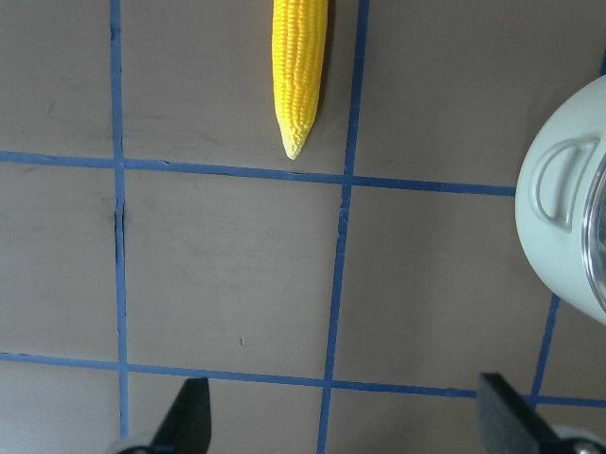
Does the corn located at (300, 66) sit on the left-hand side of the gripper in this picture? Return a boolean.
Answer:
True
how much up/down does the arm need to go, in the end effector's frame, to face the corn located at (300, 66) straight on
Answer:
Up: 17.6 centimetres.
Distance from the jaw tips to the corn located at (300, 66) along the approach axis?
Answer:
24.5 centimetres.
